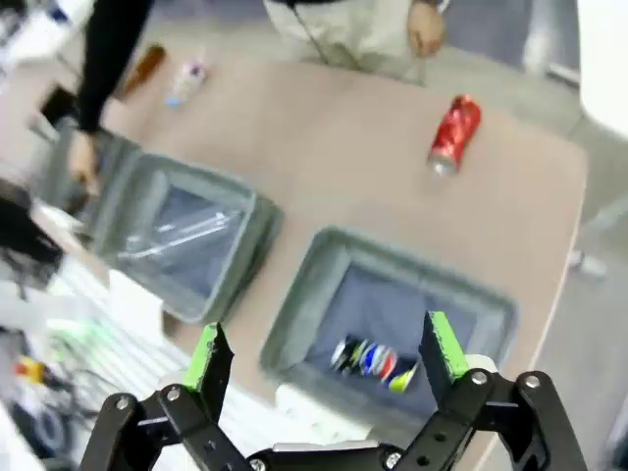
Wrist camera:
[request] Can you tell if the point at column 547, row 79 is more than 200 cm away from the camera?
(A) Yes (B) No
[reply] B
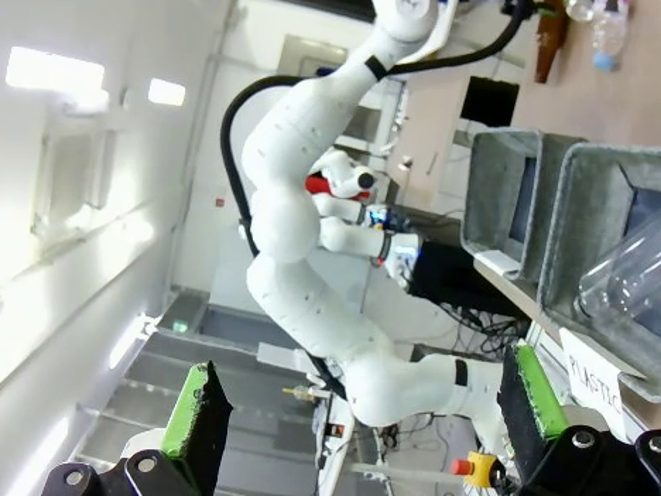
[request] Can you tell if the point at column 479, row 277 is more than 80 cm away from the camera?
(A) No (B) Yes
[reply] B
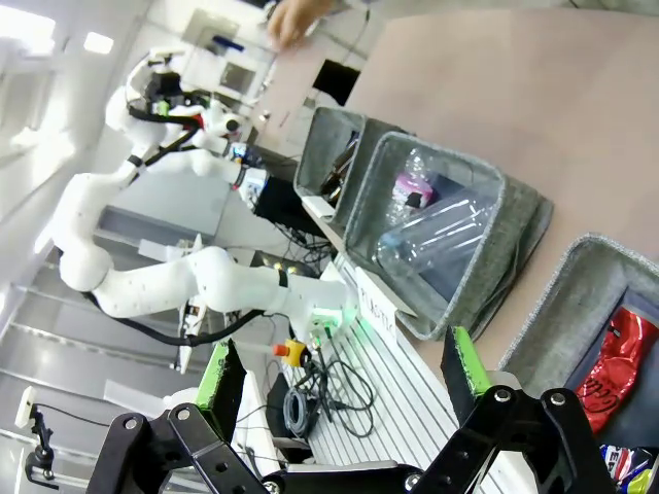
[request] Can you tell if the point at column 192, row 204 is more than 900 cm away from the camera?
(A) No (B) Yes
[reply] A
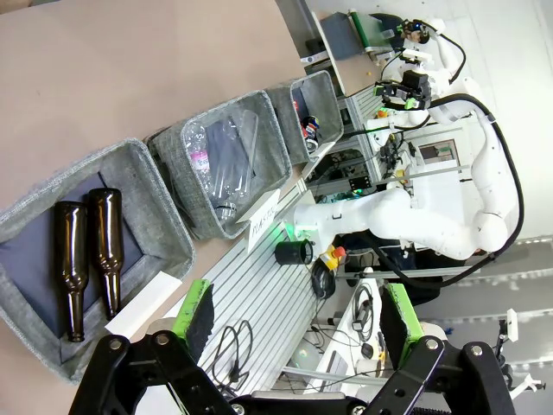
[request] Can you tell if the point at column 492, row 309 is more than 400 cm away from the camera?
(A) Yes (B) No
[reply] B
